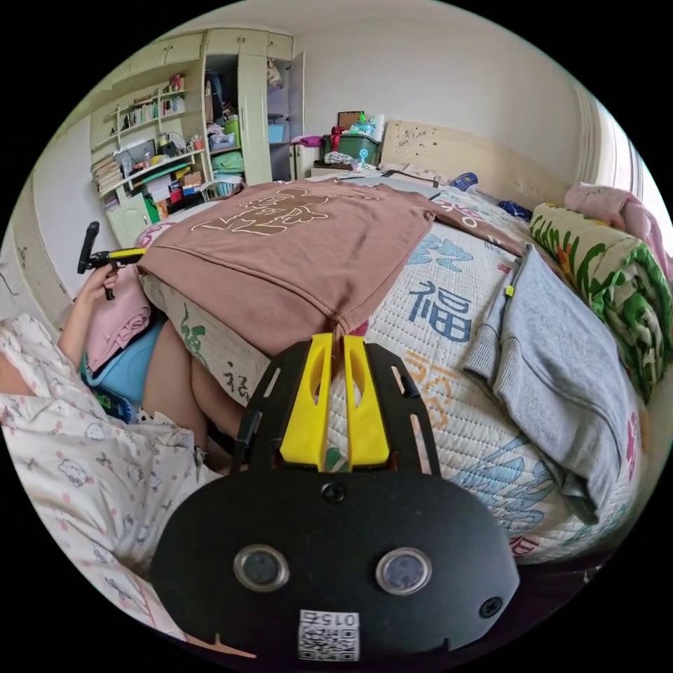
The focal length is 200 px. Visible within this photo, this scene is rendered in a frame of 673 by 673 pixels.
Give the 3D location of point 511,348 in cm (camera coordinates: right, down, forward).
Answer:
(23.3, 0.8, 20.6)

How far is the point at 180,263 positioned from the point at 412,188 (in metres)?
1.48

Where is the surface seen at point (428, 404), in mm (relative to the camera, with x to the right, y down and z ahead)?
(109, 74, 217)

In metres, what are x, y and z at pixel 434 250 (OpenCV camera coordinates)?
(0.246, -0.232, 0.436)

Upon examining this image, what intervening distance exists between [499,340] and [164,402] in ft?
2.97

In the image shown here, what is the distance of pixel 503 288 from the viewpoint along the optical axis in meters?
0.32

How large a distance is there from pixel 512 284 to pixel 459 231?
0.33 m

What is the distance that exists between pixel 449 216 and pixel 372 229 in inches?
15.54

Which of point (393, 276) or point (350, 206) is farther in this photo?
point (350, 206)

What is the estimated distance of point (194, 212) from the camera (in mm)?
708

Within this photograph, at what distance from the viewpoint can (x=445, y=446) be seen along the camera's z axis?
0.636 ft

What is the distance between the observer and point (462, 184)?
1762 millimetres

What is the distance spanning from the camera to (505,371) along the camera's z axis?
0.19 meters

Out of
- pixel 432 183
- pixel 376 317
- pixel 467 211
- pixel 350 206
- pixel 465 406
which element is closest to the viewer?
pixel 465 406

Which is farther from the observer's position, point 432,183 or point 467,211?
point 432,183

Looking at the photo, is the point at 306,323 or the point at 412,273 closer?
the point at 306,323

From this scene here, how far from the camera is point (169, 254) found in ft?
1.24

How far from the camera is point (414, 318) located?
0.940ft

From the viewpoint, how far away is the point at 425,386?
8.95 inches

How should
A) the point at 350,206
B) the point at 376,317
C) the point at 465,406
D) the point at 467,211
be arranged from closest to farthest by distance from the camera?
the point at 465,406 < the point at 376,317 < the point at 350,206 < the point at 467,211

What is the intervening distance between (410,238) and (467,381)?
363 millimetres

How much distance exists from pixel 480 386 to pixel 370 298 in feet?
0.65

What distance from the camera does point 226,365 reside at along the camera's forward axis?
1.106 feet
